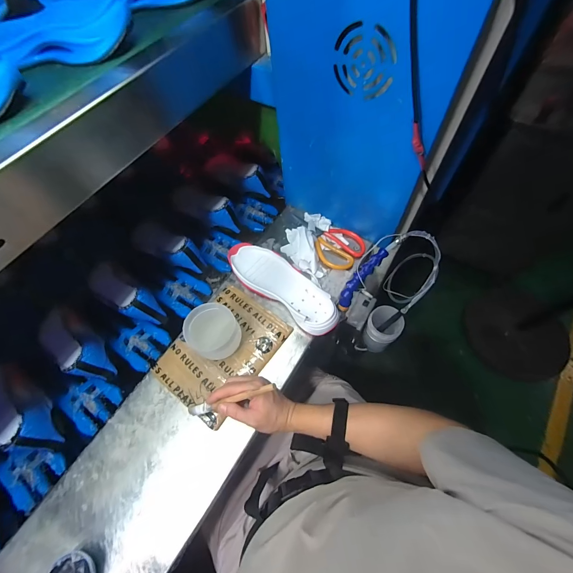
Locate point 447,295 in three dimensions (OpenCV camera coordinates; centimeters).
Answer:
(80.6, 4.5, 144.7)

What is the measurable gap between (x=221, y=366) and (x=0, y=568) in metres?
0.436

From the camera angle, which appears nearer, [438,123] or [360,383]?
[438,123]

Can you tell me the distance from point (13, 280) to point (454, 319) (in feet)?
5.535

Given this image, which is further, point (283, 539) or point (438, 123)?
point (438, 123)

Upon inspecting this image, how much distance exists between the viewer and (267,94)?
20.31 inches

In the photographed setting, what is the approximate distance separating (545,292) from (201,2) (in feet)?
5.243

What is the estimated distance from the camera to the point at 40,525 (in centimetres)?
45.6

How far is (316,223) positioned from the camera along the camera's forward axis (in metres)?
0.696

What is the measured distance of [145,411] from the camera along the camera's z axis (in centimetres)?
52.6

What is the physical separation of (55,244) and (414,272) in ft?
3.618

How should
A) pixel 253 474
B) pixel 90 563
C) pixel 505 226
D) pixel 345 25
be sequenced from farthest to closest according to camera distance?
pixel 505 226 → pixel 253 474 → pixel 90 563 → pixel 345 25

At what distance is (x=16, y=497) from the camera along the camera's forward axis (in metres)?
0.510

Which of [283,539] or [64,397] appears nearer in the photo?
[283,539]

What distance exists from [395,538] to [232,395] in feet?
0.965

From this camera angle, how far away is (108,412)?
1.836 ft

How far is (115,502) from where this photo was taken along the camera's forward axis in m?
0.463

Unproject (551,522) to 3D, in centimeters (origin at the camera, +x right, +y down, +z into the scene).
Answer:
(16.7, 14.9, 18.2)

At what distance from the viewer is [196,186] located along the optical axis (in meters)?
0.780

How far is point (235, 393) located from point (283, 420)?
0.286ft

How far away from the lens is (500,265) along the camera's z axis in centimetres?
133.4

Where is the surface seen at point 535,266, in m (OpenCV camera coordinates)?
(1.086, -0.087, 1.264)

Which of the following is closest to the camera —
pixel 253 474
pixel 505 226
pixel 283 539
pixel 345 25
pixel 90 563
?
pixel 283 539
